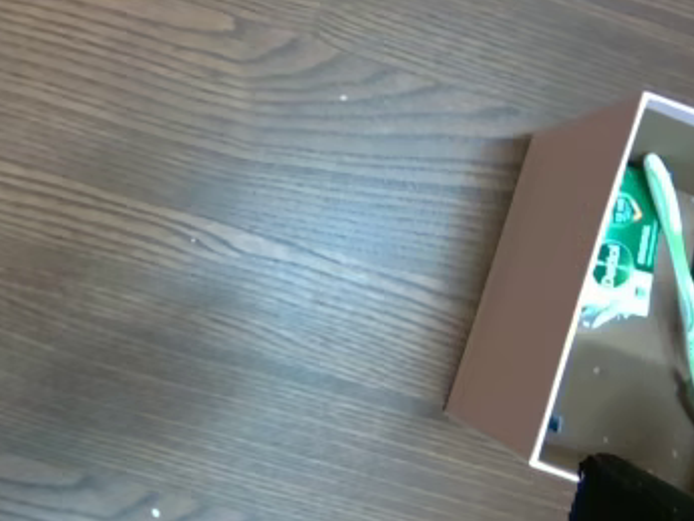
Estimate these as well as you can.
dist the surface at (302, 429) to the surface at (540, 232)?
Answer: 0.177 m
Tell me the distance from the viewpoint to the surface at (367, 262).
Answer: 0.404 m
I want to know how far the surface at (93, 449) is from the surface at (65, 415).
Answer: 0.026 m
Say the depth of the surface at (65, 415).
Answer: 0.361 m
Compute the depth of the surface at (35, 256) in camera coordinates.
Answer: 0.357 m
